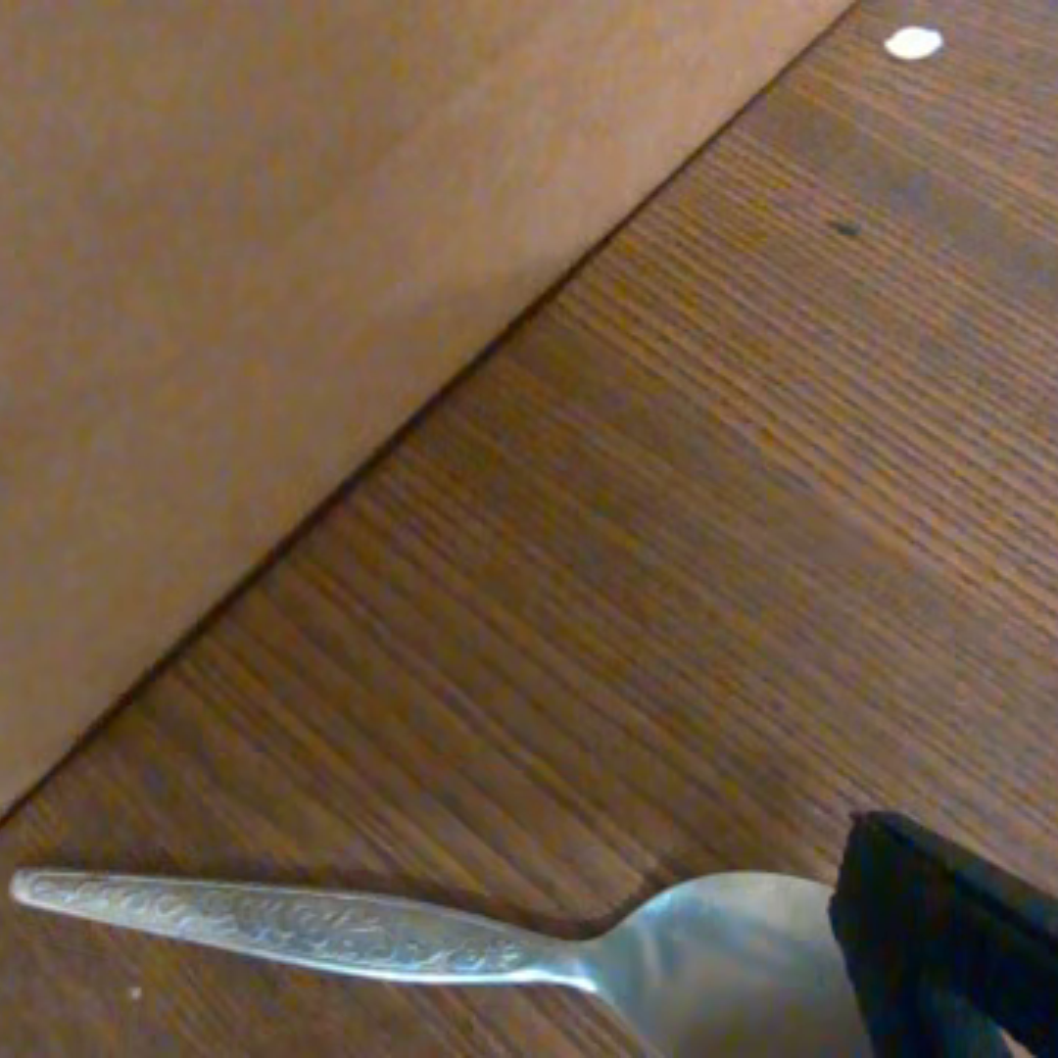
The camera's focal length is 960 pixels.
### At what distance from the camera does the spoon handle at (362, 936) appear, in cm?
The depth is 14.3 cm.

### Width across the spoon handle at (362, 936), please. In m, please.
0.010 m, roughly.

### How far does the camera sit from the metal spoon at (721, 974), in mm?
Its depth is about 136 mm.

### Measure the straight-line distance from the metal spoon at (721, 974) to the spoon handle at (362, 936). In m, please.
Roughly 0.052 m.

